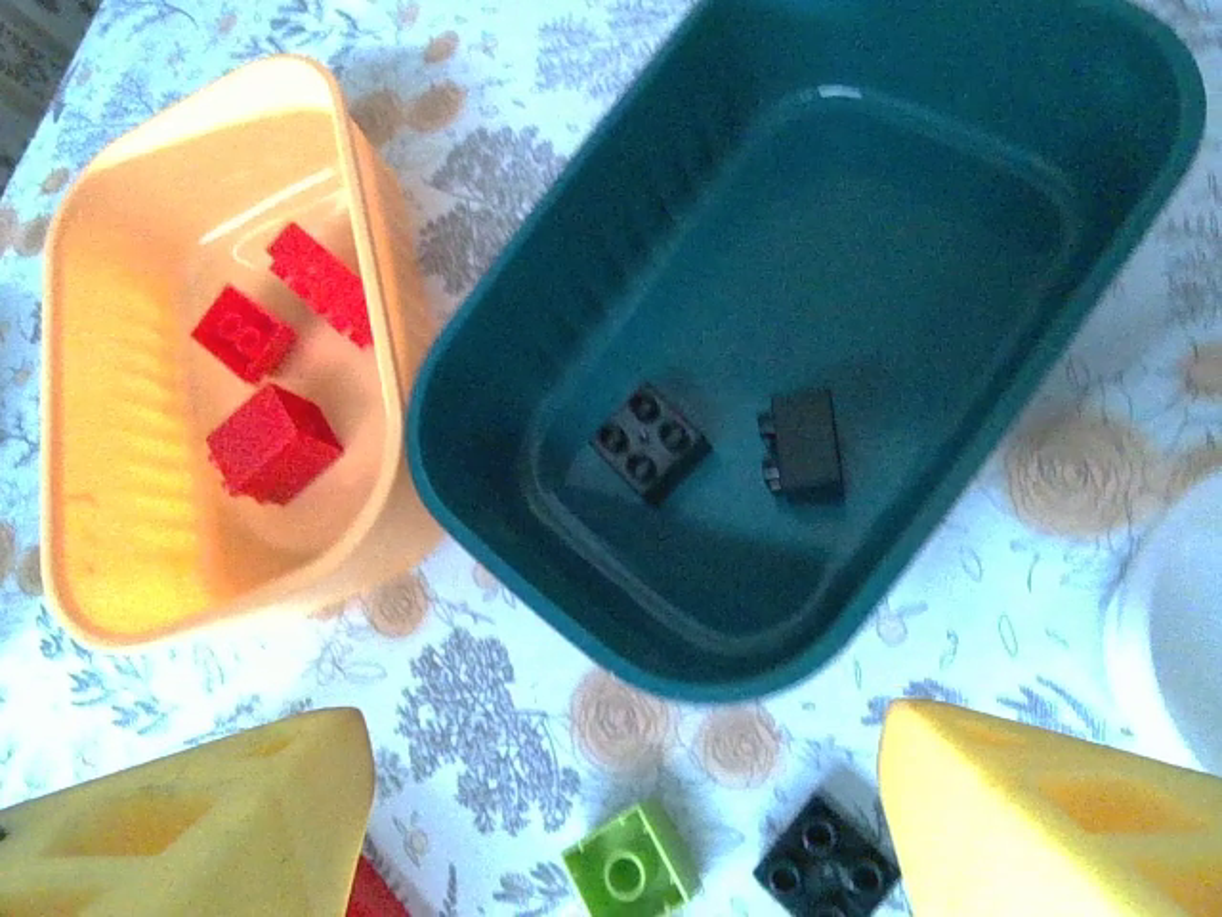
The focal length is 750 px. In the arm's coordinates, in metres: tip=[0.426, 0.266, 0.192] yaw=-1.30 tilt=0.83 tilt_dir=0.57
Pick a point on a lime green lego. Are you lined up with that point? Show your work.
Lime green lego: at (632, 864)
Going straight down, the gripper lands at: (784, 729)
Error right in the picture ≈ -0.049 m
Error up in the picture ≈ -0.038 m
Picture right, in the arm's axes = (cos(yaw), sin(yaw)) = (cos(-1.30), sin(-1.30)) = (0.267, -0.964)
Picture up, in the arm's axes = (-sin(yaw), cos(yaw)) = (0.964, 0.267)
Move = error right × picture right + error up × picture up = -0.049 × (0.267, -0.964) + (-0.038) × (0.964, 0.267) = (-0.050, 0.037) m
New position = tip + move = (0.426, 0.266) + (-0.050, 0.037) = (0.376, 0.303) m
Length of the move = √((-0.050)² + 0.037²) = 0.062 m
Lined up (within 0.02 m)? 0.062 ≥ 0.02, so no
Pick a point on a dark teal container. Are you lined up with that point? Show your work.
Dark teal container: at (478, 459)
Going straight down, the gripper lands at: (784, 729)
Error right in the picture ≈ -0.098 m
Error up in the picture ≈ 0.096 m
Picture right, in the arm's axes = (cos(yaw), sin(yaw)) = (cos(-1.30), sin(-1.30)) = (0.267, -0.964)
Picture up, in the arm's axes = (-sin(yaw), cos(yaw)) = (0.964, 0.267)
Move = error right × picture right + error up × picture up = -0.098 × (0.267, -0.964) + 0.096 × (0.964, 0.267) = (0.066, 0.120) m
New position = tip + move = (0.426, 0.266) + (0.066, 0.120) = (0.492, 0.386) m
Length of the move = √(0.066² + 0.120²) = 0.137 m
Lined up (within 0.02 m)? 0.137 ≥ 0.02, so no
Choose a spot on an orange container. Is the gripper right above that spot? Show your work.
Orange container: at (115, 554)
Going straight down, the gripper lands at: (784, 729)
Error right in the picture ≈ -0.259 m
Error up in the picture ≈ 0.072 m
Picture right, in the arm's axes = (cos(yaw), sin(yaw)) = (cos(-1.30), sin(-1.30)) = (0.267, -0.964)
Picture up, in the arm's axes = (-sin(yaw), cos(yaw)) = (0.964, 0.267)
Move = error right × picture right + error up × picture up = -0.259 × (0.267, -0.964) + 0.072 × (0.964, 0.267) = (0.000, 0.269) m
New position = tip + move = (0.426, 0.266) + (0.000, 0.269) = (0.426, 0.535) m
Length of the move = √(0.000² + 0.269²) = 0.269 m
Lined up (within 0.02 m)? 0.269 ≥ 0.02, so no
